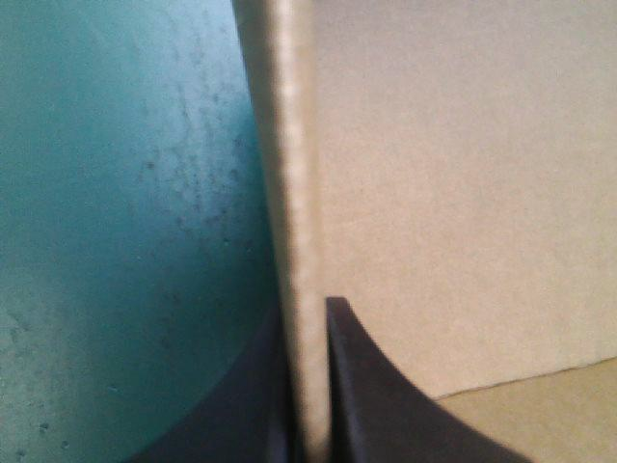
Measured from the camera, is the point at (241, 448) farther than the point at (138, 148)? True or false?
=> false
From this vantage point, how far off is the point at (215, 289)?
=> 0.208 metres
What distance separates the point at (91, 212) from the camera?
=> 0.202 metres
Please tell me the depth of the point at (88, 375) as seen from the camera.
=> 0.197 metres
